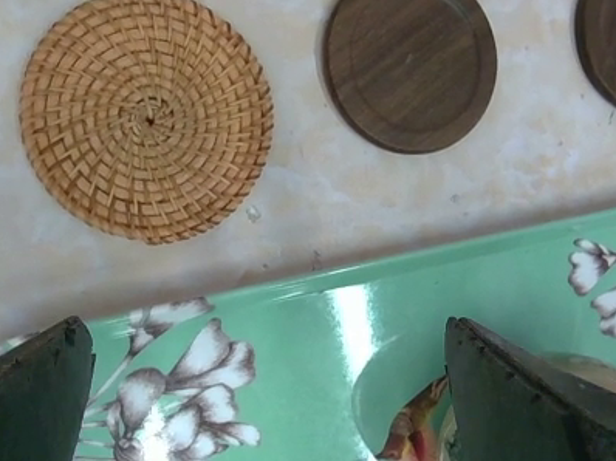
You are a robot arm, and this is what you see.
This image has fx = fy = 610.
Give me the side offset to the rattan coaster at pixel (149, 113), measured from the fingertips. (Unit: millimeters) Format: JSON Use signs: + is left. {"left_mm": 52}
Estimate the straight-line distance from the gripper tips to the brown coaster at pixel (409, 51). (Unit: millimeters) Format: JSON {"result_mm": 192}
I need the approach-axis distance from the fingertips to the rattan coaster at pixel (149, 113). (Unit: millimeters) Format: JSON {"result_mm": 132}
